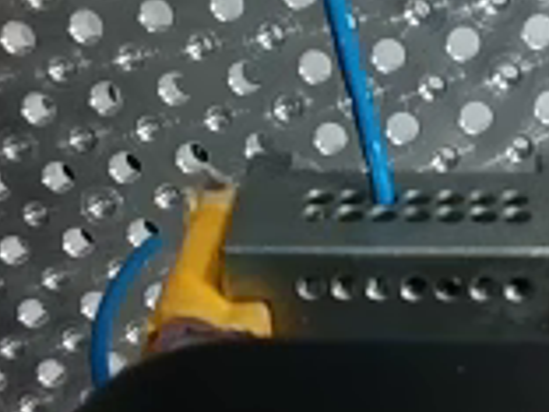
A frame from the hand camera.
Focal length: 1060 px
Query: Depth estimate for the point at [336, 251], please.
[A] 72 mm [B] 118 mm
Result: [B] 118 mm
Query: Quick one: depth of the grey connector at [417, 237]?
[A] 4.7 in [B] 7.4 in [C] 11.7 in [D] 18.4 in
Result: [A] 4.7 in
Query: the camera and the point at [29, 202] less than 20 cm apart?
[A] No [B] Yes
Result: [A] No
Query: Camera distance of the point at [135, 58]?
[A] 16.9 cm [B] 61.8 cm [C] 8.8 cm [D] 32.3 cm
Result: [D] 32.3 cm
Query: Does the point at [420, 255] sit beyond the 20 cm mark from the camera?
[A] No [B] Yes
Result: [A] No
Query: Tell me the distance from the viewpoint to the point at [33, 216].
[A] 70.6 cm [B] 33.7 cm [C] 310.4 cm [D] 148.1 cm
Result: [B] 33.7 cm
